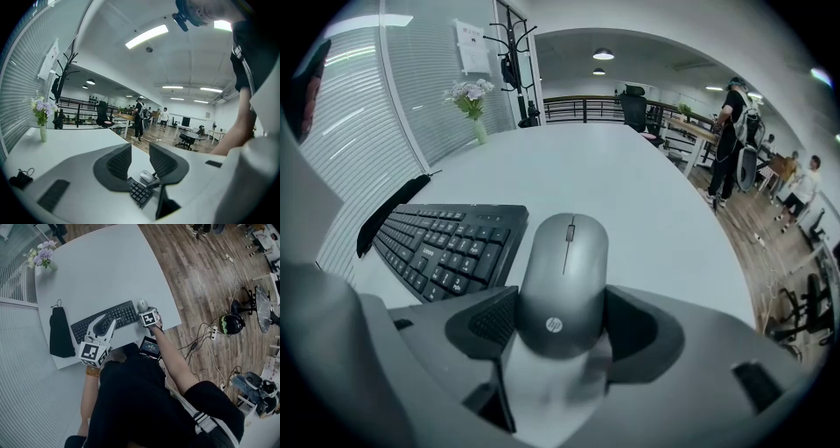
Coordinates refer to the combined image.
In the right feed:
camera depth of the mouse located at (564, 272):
81 mm.
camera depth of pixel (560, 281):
78 mm.
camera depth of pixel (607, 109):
5162 mm.
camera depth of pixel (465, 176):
308 mm.
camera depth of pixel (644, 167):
248 mm.
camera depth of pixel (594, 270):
85 mm.
